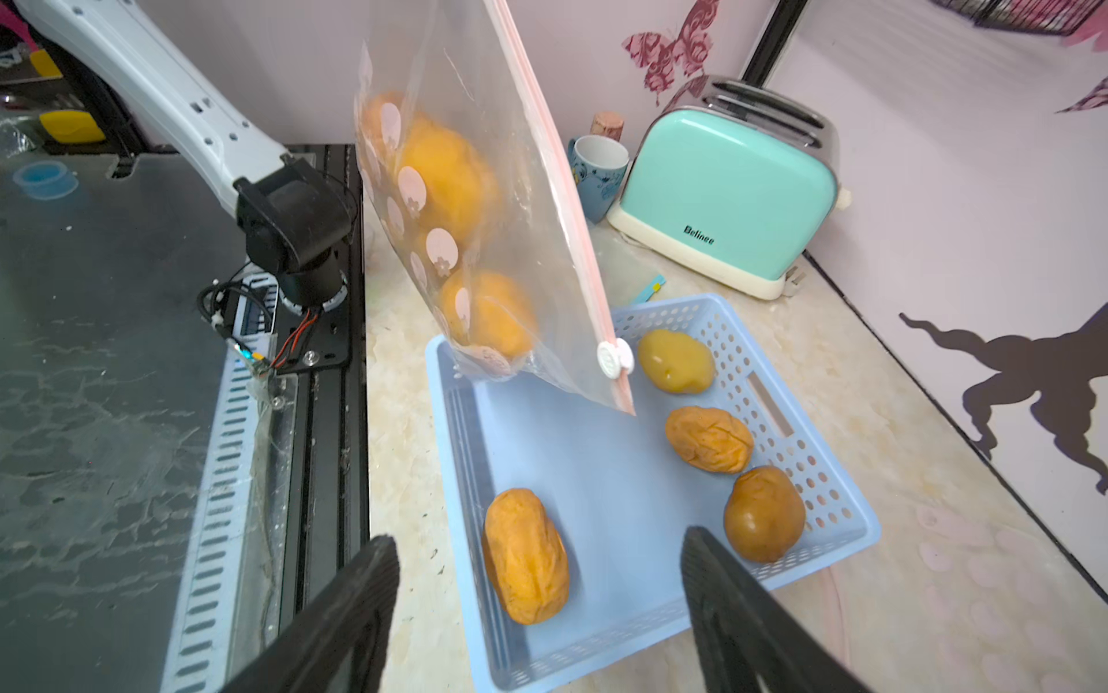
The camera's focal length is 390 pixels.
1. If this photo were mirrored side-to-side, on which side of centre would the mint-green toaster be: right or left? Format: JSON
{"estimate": "left"}
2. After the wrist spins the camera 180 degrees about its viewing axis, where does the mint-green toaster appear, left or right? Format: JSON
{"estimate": "left"}
